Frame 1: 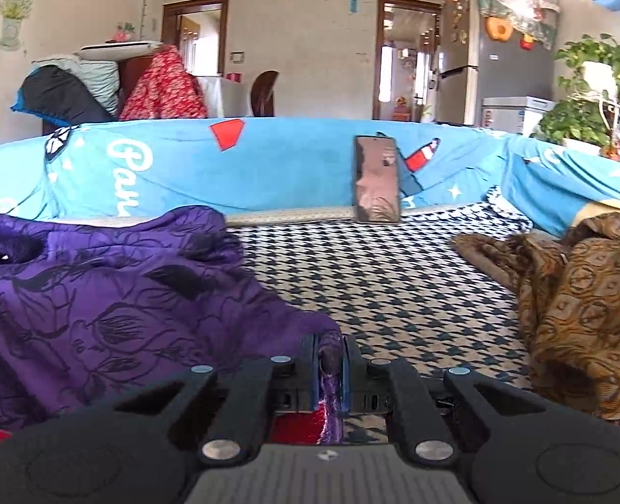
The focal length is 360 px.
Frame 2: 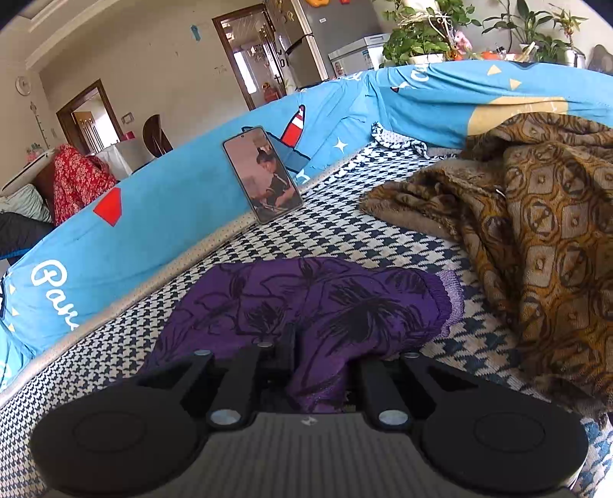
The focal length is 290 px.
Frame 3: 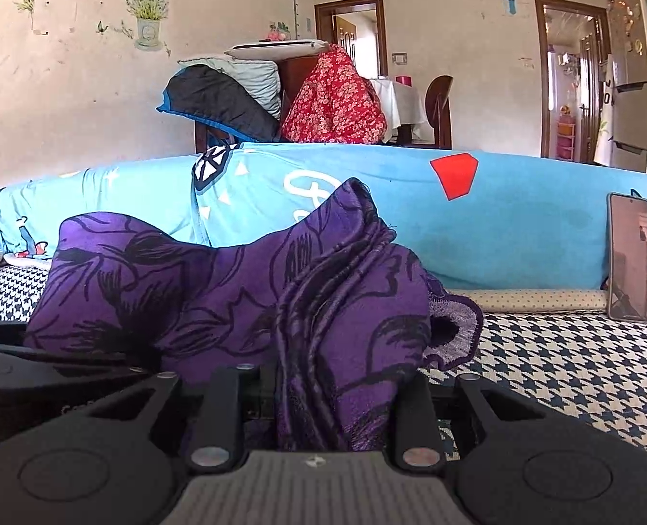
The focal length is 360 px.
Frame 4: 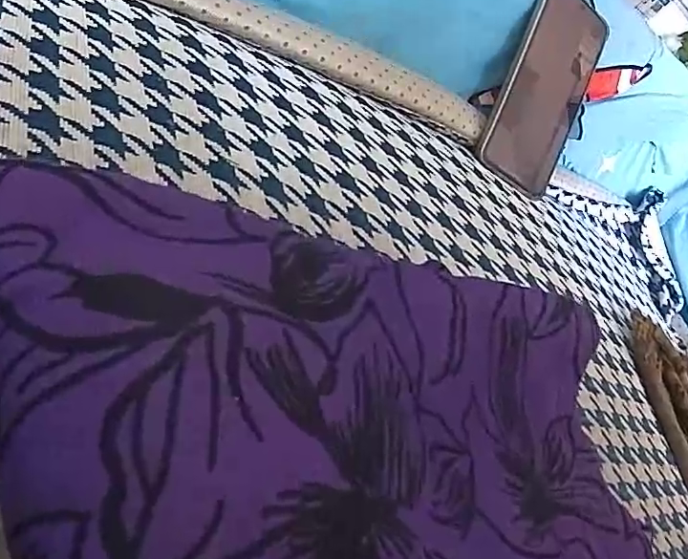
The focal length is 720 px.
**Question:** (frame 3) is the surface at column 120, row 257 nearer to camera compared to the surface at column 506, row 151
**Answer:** Yep.

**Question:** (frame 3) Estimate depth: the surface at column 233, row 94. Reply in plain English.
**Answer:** The camera is 138.6 centimetres from the surface at column 233, row 94.

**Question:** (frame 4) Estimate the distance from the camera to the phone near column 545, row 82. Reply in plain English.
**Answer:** Maybe 48.8 centimetres.

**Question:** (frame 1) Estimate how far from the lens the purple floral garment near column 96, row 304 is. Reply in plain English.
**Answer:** That's 24.5 centimetres.

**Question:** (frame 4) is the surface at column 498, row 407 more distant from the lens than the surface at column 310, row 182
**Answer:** Nope.

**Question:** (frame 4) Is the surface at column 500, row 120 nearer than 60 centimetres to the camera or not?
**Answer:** Yep.

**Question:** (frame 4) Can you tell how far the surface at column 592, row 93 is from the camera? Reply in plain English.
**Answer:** Maybe 55.5 centimetres.

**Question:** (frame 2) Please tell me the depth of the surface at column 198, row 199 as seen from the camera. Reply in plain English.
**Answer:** The surface at column 198, row 199 sits about 43.5 centimetres away.

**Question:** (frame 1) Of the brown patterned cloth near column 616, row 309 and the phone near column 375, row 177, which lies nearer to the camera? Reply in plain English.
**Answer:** It looks like the brown patterned cloth is nearer.

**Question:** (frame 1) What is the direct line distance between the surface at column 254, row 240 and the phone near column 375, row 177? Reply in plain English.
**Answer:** My estimate is 23.4 centimetres.

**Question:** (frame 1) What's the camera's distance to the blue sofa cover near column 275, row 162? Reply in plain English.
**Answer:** Maybe 59.1 centimetres.

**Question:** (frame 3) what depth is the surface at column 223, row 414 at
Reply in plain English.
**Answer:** I'd say 6.8 centimetres.

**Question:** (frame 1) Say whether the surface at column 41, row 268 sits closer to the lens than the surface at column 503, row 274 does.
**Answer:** Yep.

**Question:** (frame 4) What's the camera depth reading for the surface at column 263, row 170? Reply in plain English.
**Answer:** Roughly 28.4 centimetres.

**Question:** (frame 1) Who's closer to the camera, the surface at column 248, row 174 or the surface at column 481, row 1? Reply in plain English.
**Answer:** the surface at column 248, row 174

